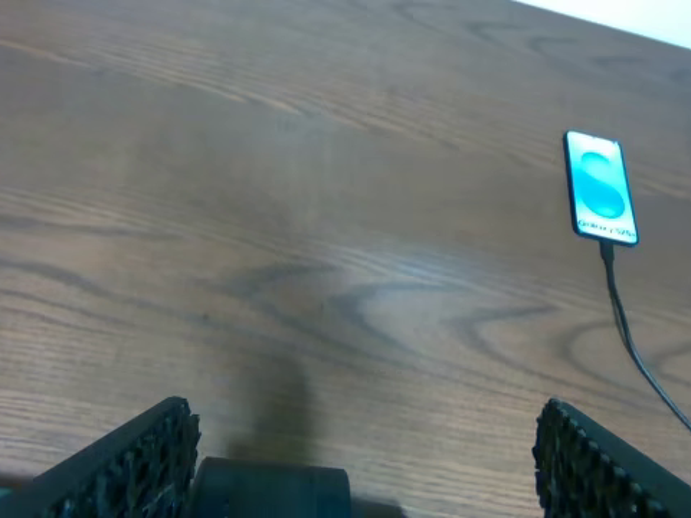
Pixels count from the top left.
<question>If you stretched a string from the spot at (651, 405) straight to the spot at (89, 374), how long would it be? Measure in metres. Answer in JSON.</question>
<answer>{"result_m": 0.476}</answer>
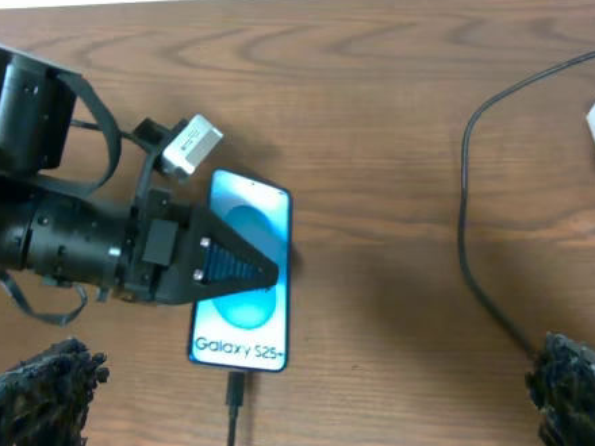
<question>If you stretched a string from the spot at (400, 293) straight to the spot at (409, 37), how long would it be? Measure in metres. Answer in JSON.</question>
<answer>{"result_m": 0.305}</answer>
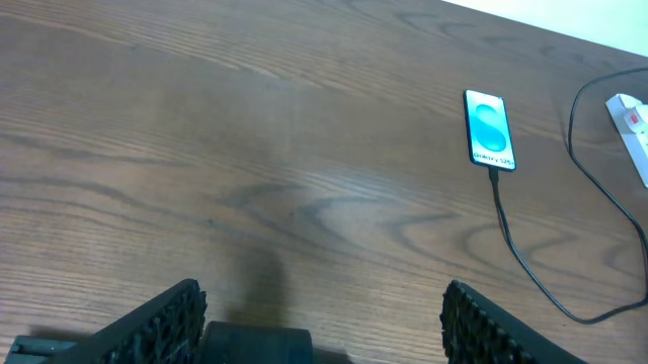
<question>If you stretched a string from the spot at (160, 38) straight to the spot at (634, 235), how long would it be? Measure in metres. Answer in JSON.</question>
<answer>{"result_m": 0.789}</answer>
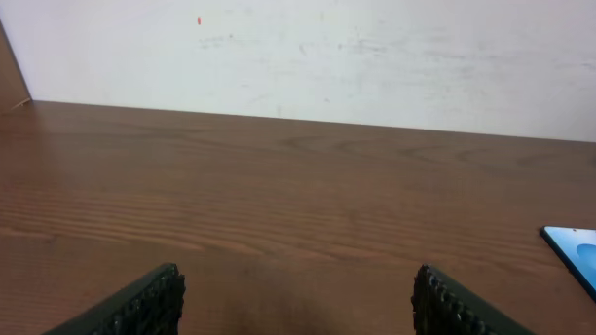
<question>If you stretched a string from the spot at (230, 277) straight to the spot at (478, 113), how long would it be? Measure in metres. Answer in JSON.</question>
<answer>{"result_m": 0.536}</answer>
